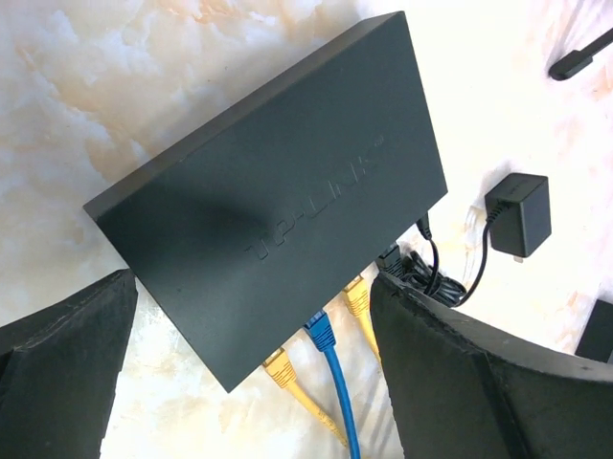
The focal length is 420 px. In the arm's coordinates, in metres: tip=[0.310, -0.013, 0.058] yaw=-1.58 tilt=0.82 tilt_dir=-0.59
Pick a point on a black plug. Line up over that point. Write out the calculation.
Black plug: pixel (517, 198)
Going straight down, the gripper lands at: (224, 268)
Gap right in the picture ~ 0.220 m
Gap up in the picture ~ 0.013 m
Picture right, in the arm's axes = (cos(yaw), sin(yaw)) = (cos(-1.58), sin(-1.58)) = (-0.009, -1.000)
Picture up, in the arm's axes = (-sin(yaw), cos(yaw)) = (1.000, -0.009)
Move = gap right * picture right + gap up * picture up = 0.220 * (-0.009, -1.000) + 0.013 * (1.000, -0.009) = (0.011, -0.220) m
Goal = tip + move = (0.310, -0.013) + (0.011, -0.220) = (0.321, -0.233) m
Distance to move = sqrt(0.011**2 + (-0.220)**2) = 0.220 m
Lined up to begin with (within 0.02 m)? 0.220 >= 0.02, so no
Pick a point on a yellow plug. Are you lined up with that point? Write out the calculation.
Yellow plug: pixel (283, 373)
Going straight down, the gripper lands at: (224, 268)
Gap right in the picture ~ 0.044 m
Gap up in the picture ~ -0.071 m
Picture right, in the arm's axes = (cos(yaw), sin(yaw)) = (cos(-1.58), sin(-1.58)) = (-0.009, -1.000)
Picture up, in the arm's axes = (-sin(yaw), cos(yaw)) = (1.000, -0.009)
Move = gap right * picture right + gap up * picture up = 0.044 * (-0.009, -1.000) + (-0.071) * (1.000, -0.009) = (-0.071, -0.043) m
Goal = tip + move = (0.310, -0.013) + (-0.071, -0.043) = (0.239, -0.056) m
Distance to move = sqrt((-0.071)**2 + (-0.043)**2) = 0.083 m
Lined up (within 0.02 m)? 0.083 >= 0.02, so no
